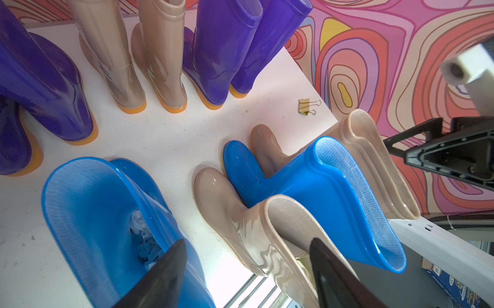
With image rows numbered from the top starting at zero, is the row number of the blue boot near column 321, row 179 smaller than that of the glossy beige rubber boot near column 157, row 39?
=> no
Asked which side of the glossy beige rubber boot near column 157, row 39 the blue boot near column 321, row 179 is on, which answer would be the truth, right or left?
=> right
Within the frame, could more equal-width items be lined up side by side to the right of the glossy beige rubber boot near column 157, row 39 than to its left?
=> yes
